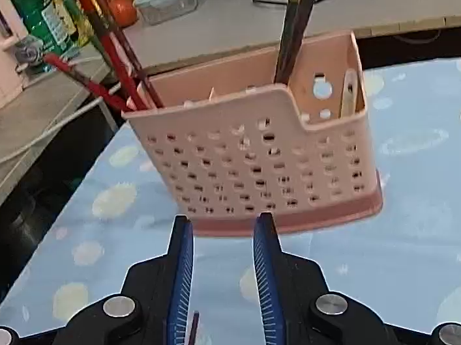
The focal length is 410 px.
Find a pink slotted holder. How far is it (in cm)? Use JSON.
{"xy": [259, 149], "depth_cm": 30.3}
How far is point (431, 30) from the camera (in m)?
0.57
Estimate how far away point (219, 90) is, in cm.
35.1
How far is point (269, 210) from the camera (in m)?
0.34
